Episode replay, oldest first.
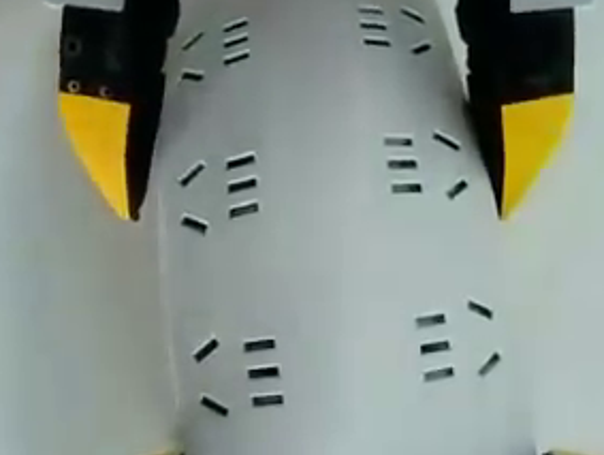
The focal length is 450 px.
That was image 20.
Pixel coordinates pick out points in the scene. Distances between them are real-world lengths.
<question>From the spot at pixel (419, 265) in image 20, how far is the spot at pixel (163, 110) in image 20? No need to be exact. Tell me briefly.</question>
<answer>Around 9 cm.</answer>
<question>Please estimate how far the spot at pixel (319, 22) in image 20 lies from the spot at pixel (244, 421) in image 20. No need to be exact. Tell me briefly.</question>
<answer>About 11 cm apart.</answer>
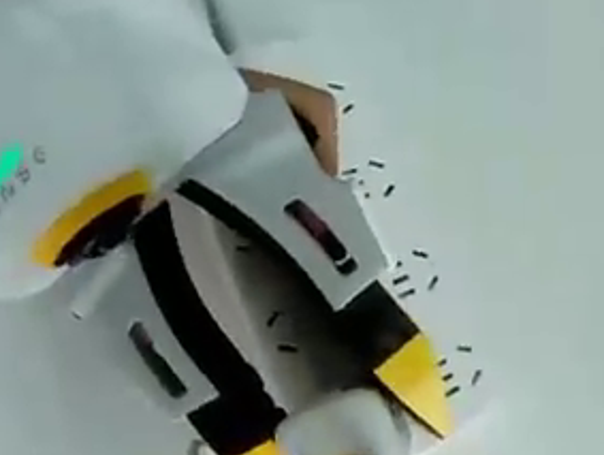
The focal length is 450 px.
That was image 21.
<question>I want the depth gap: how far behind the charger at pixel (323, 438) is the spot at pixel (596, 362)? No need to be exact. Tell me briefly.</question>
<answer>About 7 cm further away.</answer>
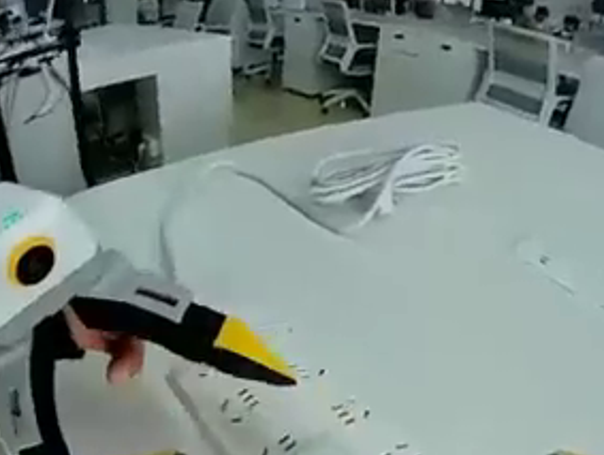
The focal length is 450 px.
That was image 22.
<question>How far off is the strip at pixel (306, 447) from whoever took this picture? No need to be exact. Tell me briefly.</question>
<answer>Somewhere near 24 cm.</answer>
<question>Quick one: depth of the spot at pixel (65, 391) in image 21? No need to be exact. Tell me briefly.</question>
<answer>19 cm from the camera.</answer>
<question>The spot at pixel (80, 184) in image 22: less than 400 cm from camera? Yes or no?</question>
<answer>yes</answer>
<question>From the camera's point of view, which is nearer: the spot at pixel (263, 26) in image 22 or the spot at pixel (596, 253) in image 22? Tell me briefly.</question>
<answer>That would be the spot at pixel (596, 253) in image 22.</answer>
